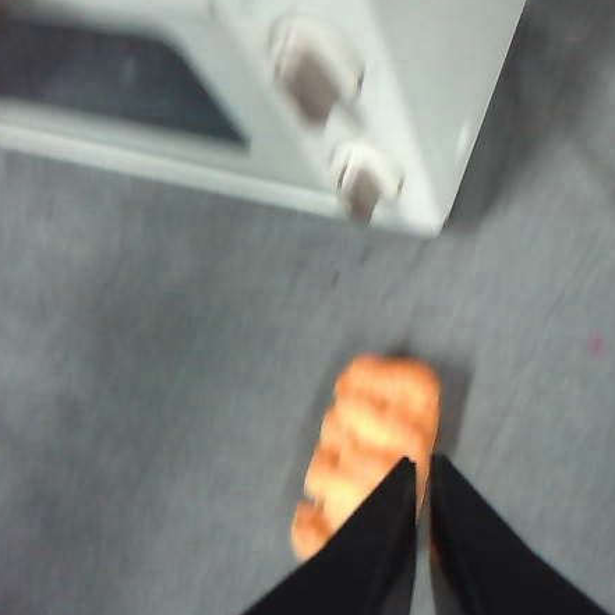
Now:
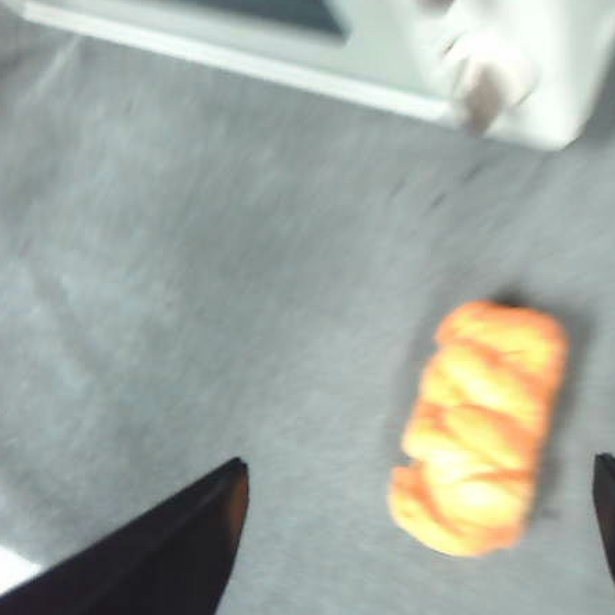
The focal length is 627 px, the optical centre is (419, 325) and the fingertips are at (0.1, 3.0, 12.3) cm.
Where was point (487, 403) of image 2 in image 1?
[376, 445]
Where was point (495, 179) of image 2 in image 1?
[384, 260]
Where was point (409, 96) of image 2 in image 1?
[304, 194]
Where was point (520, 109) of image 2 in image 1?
[396, 202]
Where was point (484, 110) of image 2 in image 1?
[365, 203]
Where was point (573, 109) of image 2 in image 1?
[437, 200]
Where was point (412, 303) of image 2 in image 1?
[313, 364]
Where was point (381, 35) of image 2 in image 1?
[276, 143]
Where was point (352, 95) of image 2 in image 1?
[257, 194]
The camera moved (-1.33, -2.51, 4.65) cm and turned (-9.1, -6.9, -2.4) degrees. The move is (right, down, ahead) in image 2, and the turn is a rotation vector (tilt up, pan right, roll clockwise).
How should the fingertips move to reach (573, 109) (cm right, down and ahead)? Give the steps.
In image 1: (437, 200)
Lens distortion: small
Corrected for the turn = (437, 200) rotated by (9.1, 6.9, 2.4) degrees = (524, 92)
Disparity in x = 524 - 573 = -49 px
Pixels from centre = 524 - 419 = 105 px
Depth = (focal length × move right - pixels from centre × move ahead) / disparity = (627 × (-1.33) - 105 × 4.65) / (-49) = (-833.91 - 488.25) / (-49) = -1322.16 / (-49) = 27.0 cm
Right of the camera = (x - centre x) × depth / focal length = (573 - 419) × 27.0 / 627 = 6.6 cm
Down from the camera = (y - centre y) × depth / focal length = (109 - 325) × 27.0 / 627 = -9.3 cm
From the fingertips = (right, down, depth) - fingertips = (6.6, -9.3, 27.0) - (0.1, 3.0, 12.3) = (6.5, -12.3, 14.7) cm
Between the fingers? no
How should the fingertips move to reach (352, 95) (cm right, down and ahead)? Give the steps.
In image 1: (257, 194)
Lens distortion: small
Corrected for the turn = (257, 194) rotated by (9.1, 6.9, 2.4) degrees = (338, 85)
Disparity in x = 338 - 352 = -14 px
Pixels from centre = 338 - 419 = -81 px
Depth = (focal length × move right - pixels from centre × move ahead) / disparity = (627 × (-1.33) - (-81) × 4.65) / (-14) = (-833.91 - (-376.65)) / (-14) = -457.26 / (-14) = 32.7 cm
Right of the camera = (x - centre x) × depth / focal length = (352 - 419) × 32.7 / 627 = -3.5 cm
Down from the camera = (y - centre y) × depth / focal length = (95 - 325) × 32.7 / 627 = -12.0 cm
From the fingertips = (right, down, depth) - fingertips = (-3.5, -12.0, 32.7) - (0.1, 3.0, 12.3) = (-3.6, -15.0, 20.4) cm
Between the fingers? no
